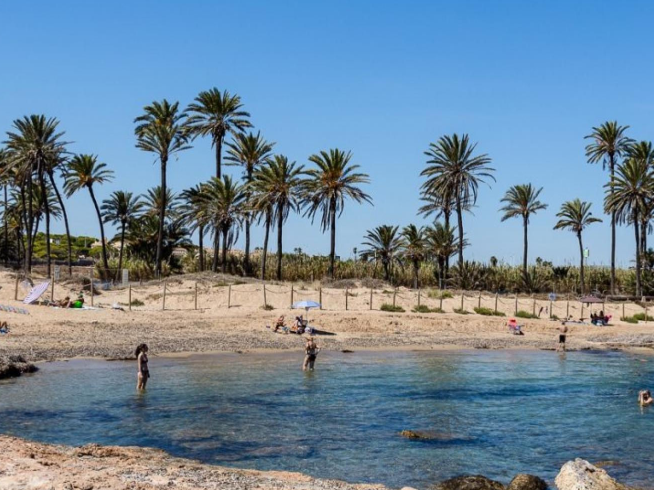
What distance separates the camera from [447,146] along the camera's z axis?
78229 millimetres

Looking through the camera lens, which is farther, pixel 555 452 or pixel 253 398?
pixel 253 398

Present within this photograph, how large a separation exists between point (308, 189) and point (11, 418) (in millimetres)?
49163

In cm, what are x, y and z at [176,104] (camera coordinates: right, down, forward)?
(-1415, -1346, 7707)

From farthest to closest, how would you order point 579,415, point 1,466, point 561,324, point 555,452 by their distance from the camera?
point 561,324 → point 579,415 → point 555,452 → point 1,466

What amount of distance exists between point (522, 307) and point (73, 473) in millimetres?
58009

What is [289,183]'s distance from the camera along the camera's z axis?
232 feet

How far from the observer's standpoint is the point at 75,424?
22.9 meters

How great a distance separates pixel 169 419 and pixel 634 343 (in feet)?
121

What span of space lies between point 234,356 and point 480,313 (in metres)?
26.4

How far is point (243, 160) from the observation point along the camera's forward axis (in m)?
75.9

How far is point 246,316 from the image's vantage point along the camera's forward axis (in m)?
54.7

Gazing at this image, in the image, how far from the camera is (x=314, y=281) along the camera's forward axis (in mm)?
74041

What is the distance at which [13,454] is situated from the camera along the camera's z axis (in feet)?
50.6

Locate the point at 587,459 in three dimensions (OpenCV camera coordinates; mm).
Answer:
(6495, 5359, 19194)

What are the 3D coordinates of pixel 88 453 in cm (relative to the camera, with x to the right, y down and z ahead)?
(-491, 435, 1716)

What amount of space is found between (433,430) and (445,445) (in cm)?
202

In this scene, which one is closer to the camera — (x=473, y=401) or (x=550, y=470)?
(x=550, y=470)

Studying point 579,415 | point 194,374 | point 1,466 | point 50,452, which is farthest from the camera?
point 194,374

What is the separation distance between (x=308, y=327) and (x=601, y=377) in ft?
65.4

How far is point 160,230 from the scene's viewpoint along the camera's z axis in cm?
7399

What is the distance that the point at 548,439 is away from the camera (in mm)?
21585

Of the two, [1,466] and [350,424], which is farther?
[350,424]
